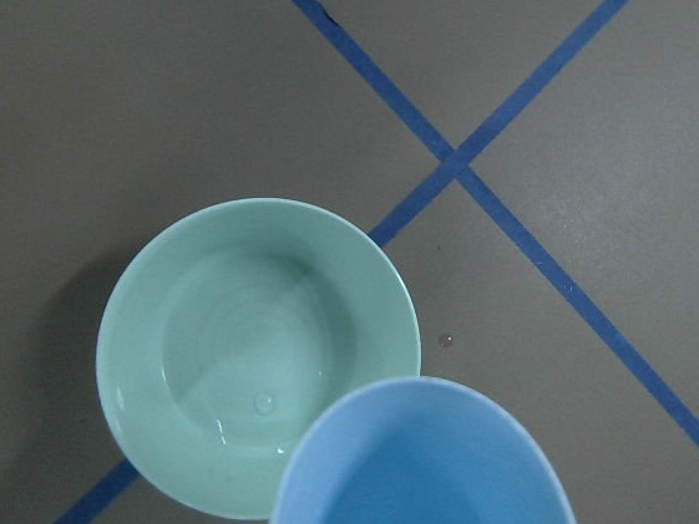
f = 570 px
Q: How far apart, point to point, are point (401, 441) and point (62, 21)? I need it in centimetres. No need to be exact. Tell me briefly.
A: About 24 centimeters apart.
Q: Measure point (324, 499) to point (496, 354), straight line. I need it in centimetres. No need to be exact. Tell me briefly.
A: roughly 15 centimeters
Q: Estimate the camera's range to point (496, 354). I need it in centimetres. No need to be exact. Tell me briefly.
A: 28 centimeters, roughly.
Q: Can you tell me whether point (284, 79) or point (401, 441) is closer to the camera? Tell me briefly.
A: Point (401, 441) is closer.
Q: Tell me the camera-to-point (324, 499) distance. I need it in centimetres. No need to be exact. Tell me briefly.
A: The camera is 15 centimeters from point (324, 499).
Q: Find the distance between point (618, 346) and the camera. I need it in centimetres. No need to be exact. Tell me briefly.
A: 29 centimeters or so.
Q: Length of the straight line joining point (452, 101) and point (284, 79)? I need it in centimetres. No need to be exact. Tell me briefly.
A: 8 centimeters or so.
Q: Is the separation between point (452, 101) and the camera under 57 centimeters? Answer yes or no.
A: Yes
